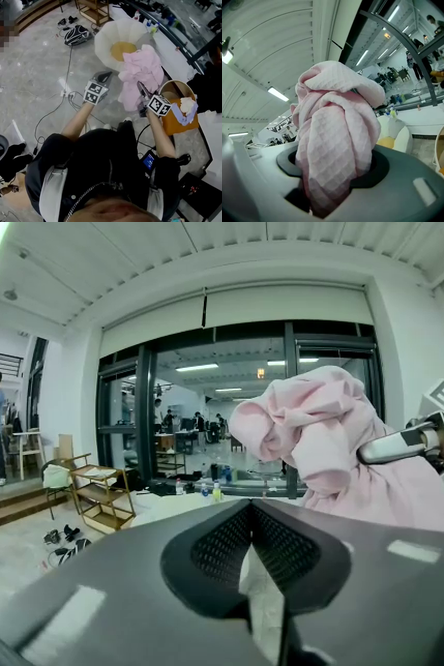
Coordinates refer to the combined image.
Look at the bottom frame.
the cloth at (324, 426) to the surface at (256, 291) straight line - 178.7 centimeters
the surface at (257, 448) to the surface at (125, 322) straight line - 256.2 centimeters
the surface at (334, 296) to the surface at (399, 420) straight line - 135.9 centimeters
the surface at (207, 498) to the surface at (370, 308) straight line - 244.1 centimeters
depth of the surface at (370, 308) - 76.0 centimeters
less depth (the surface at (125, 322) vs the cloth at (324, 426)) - The cloth at (324, 426)
